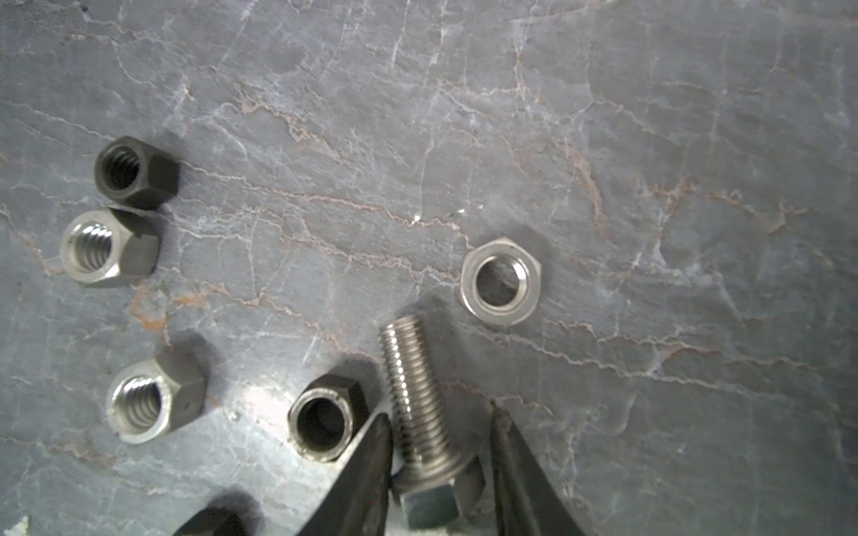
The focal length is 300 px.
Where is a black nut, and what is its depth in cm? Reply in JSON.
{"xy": [135, 170], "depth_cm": 11.2}
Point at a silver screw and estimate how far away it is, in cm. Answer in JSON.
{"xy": [439, 483], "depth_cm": 7.8}
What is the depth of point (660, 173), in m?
0.100
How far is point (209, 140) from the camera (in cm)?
11.5
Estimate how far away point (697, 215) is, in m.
0.098
